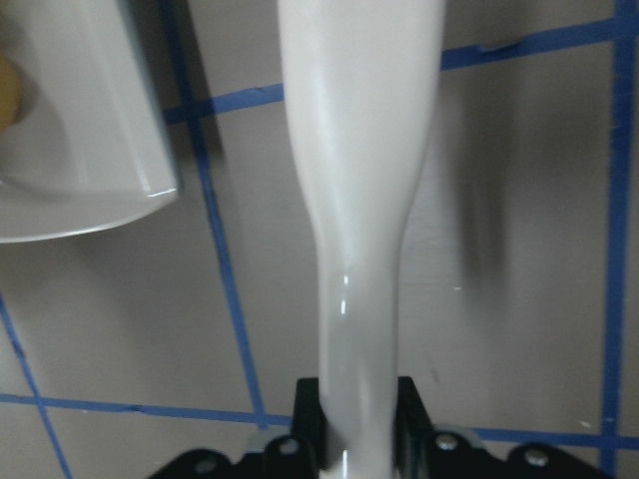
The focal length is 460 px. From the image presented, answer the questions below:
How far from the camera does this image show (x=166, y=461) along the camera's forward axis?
413mm

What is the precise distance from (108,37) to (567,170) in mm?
269

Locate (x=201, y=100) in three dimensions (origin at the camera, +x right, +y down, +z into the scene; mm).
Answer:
(-77, -84, 286)

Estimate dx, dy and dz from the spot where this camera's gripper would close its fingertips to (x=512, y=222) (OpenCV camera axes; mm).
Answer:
(93, -68, 96)

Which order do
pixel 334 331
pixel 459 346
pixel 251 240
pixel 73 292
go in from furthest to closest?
pixel 73 292 > pixel 251 240 > pixel 459 346 > pixel 334 331

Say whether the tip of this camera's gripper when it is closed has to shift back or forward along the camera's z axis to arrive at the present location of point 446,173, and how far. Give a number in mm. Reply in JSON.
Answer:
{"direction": "forward", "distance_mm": 97}

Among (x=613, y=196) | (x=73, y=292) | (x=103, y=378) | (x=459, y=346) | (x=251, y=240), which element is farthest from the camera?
(x=103, y=378)

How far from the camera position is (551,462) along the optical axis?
4.04 inches

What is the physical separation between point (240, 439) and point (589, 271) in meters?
0.287

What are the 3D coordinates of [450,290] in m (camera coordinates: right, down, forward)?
(0.076, 0.033, 0.280)

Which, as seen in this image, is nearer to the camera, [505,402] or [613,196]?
[613,196]

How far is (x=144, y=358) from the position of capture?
379 millimetres

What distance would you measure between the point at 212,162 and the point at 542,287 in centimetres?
21.5

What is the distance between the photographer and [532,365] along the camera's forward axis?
28.0cm

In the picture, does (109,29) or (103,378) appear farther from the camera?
(103,378)

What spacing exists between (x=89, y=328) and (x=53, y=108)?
0.595ft

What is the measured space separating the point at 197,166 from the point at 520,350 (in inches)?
9.22

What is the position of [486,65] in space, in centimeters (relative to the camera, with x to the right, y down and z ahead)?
(8.2, -8.7, 23.4)

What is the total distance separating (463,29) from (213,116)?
153mm

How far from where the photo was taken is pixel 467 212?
261 millimetres

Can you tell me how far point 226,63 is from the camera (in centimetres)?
27.3

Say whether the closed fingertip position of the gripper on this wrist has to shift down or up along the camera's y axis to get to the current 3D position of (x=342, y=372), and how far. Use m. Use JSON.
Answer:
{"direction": "up", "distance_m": 0.020}

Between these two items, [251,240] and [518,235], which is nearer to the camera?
[518,235]

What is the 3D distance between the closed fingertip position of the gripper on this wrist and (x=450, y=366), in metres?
0.156

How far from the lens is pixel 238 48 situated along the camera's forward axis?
0.267 m

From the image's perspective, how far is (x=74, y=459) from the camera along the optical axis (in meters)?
0.454

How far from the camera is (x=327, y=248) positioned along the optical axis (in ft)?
0.446
